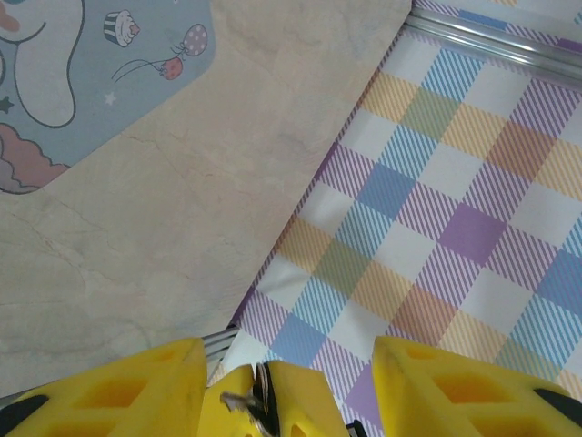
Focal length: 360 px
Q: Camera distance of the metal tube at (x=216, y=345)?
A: I'd say 68.5 cm.
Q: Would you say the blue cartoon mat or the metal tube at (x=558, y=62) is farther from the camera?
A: The metal tube sits farther back.
